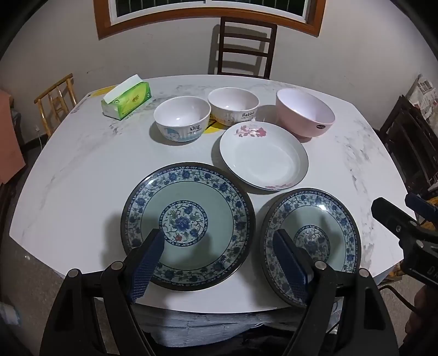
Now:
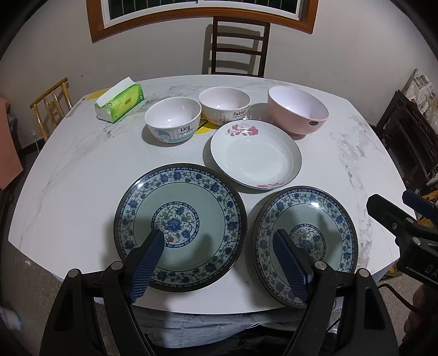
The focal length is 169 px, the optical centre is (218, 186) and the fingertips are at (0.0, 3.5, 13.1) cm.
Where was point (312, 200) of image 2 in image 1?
[318, 202]
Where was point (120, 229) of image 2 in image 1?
[127, 227]
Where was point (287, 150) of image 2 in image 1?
[294, 152]
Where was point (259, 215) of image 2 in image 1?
[267, 216]
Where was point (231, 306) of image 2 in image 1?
[236, 305]
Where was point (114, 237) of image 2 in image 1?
[120, 235]
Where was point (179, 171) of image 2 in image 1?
[188, 170]
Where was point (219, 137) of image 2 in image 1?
[228, 138]
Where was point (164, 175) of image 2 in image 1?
[172, 173]
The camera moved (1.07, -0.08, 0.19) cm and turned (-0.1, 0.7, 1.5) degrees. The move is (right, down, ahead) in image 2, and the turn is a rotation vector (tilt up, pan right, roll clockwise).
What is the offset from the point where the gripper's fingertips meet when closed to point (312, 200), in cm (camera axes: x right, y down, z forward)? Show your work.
Same point in image 1: (318, 202)
Lens distortion: too large to triangulate
Depth by eye ≈ 25.6 cm
Right of the camera ≈ 16.2 cm
Down from the camera ≈ 2.5 cm
Offset = (right, down, depth) - fingertips = (16.2, 2.5, 25.6) - (0.0, 3.5, 13.1) = (16.2, -1.0, 12.5) cm
Between the fingers? no
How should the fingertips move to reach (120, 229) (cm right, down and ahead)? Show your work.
Same point in image 1: (127, 227)
Lens distortion: too large to triangulate
Depth by eye ≈ 21.5 cm
Right of the camera ≈ -14.5 cm
Down from the camera ≈ 6.4 cm
Offset = (right, down, depth) - fingertips = (-14.5, 6.4, 21.5) - (0.0, 3.5, 13.1) = (-14.5, 2.9, 8.4) cm
Between the fingers? no
